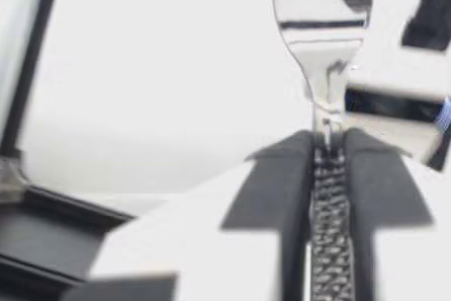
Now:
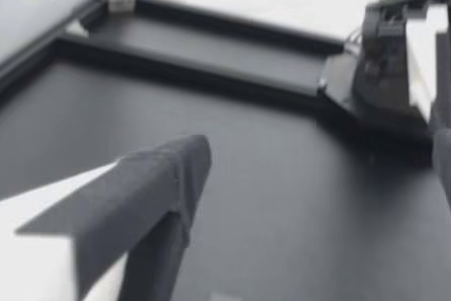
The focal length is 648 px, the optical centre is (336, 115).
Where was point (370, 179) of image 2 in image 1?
out of view
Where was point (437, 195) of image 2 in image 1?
out of view
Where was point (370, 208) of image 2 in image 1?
out of view
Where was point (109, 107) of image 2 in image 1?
out of view
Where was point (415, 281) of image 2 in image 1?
out of view
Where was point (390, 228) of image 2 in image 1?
out of view
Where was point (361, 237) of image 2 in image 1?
out of view
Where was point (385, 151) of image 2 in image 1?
out of view
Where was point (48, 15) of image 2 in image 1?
out of view
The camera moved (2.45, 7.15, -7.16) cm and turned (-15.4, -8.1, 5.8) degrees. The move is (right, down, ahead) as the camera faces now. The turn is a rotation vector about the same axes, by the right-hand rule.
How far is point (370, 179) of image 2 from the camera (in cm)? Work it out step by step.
Same point in image 1: out of view, so can't triangulate
Depth: about 64.5 cm
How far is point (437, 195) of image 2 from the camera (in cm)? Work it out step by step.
Same point in image 1: out of view, so can't triangulate
Depth: about 64.0 cm
